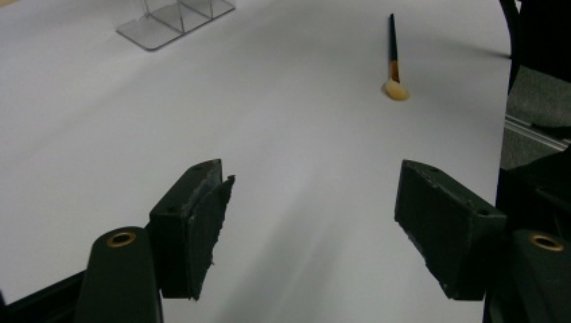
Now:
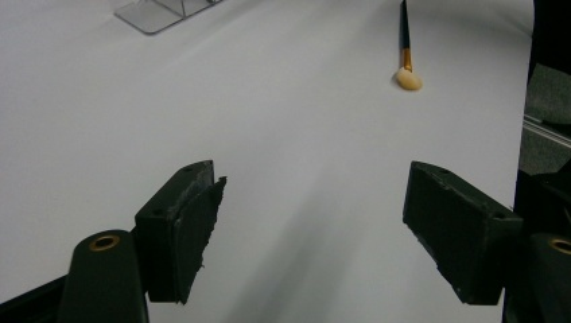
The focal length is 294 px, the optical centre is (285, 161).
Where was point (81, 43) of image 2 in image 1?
[86, 60]
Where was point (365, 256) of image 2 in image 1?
[357, 256]
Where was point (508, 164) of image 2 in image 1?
[489, 168]
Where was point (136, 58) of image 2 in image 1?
[139, 73]
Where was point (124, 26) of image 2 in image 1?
[126, 42]
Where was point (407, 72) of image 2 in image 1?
[395, 83]
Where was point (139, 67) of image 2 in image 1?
[141, 82]
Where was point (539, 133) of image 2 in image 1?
[529, 137]
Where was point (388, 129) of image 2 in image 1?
[377, 137]
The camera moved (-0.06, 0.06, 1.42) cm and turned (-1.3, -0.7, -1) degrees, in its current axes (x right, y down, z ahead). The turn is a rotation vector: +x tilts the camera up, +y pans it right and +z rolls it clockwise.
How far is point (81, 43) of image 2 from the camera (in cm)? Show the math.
In image 1: (86, 60)
Lens distortion: small
Corrected for the turn = (86, 60) rotated by (1.3, 0.7, 1) degrees = (91, 50)
Disparity in x = 91 - 81 = 10 px
Pixels from centre = 91 - 285 = -194 px
Depth = (focal length · move right - pixels from centre · move ahead) / disparity = (294 · (-0.06) - (-194) · 1.42) / 10 = (-17.64 - (-275.48)) / 10 = 257.84 / 10 = 25.8 cm
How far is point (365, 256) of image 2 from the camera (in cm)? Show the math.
In image 1: (357, 256)
Lens distortion: small
Corrected for the turn = (357, 256) rotated by (1.3, 0.7, 1) degrees = (359, 250)
Disparity in x = 359 - 365 = -6 px, too small to triangulate
Depth by eye ≈ 17.6 cm
